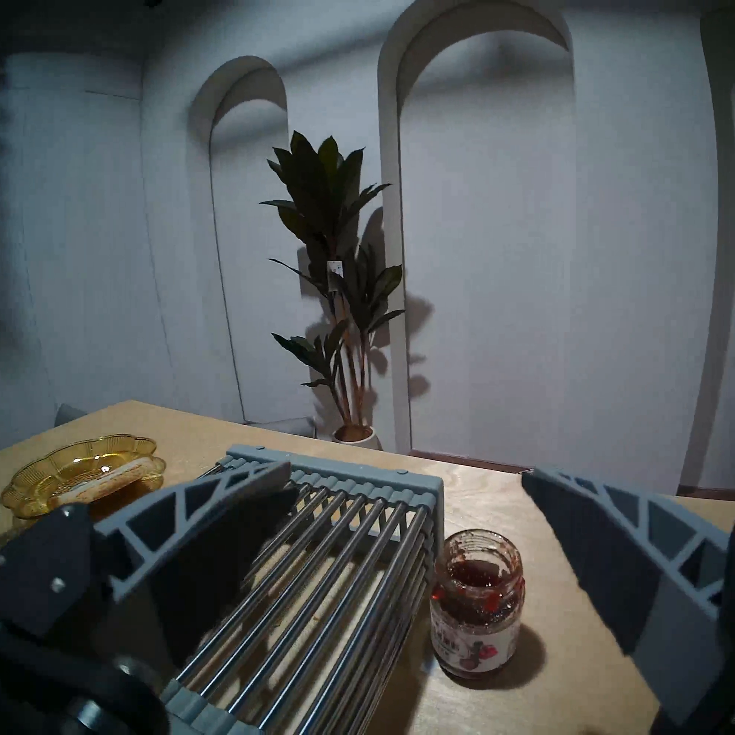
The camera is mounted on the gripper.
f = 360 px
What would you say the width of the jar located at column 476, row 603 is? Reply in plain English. About 0.051 meters.
